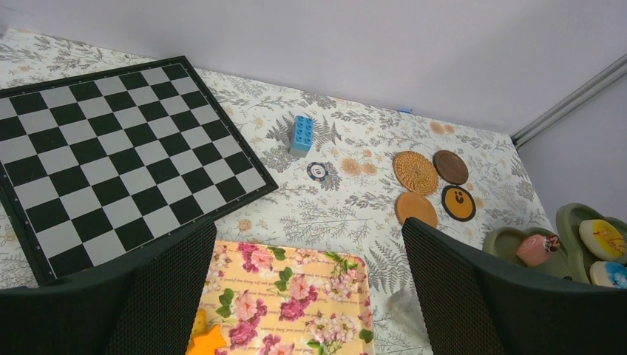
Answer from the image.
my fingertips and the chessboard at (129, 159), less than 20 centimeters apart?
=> nope
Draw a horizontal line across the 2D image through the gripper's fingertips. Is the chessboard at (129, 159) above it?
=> yep
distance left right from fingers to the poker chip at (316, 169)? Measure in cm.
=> right by 0.5 centimeters
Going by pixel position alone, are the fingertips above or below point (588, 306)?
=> above
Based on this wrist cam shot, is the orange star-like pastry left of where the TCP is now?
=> yep
